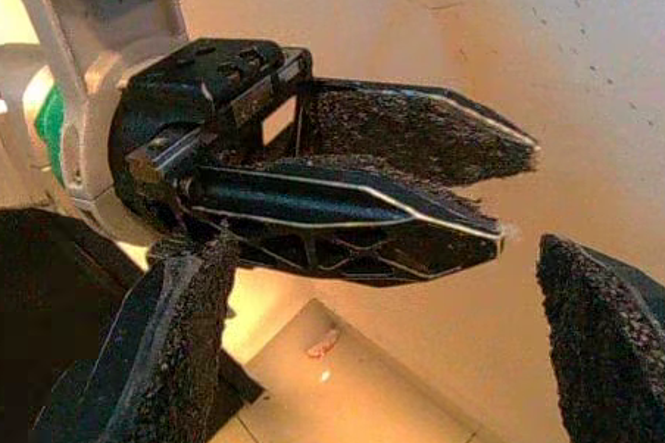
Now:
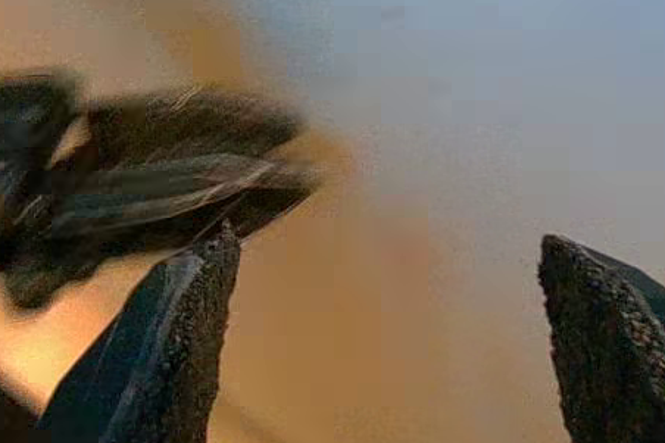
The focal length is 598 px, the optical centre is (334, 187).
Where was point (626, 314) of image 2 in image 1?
on the gripper
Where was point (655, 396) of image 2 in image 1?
on the gripper
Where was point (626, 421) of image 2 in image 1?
on the gripper
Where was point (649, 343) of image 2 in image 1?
on the gripper
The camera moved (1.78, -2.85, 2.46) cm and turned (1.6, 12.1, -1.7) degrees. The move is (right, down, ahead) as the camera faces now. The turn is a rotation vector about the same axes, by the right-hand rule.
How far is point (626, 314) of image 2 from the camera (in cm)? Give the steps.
Same point in image 1: it moves with the camera, so can't triangulate
Estimated depth ≈ 8.2 cm
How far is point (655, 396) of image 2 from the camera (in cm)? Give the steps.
Same point in image 1: it moves with the camera, so can't triangulate
Estimated depth ≈ 7.2 cm
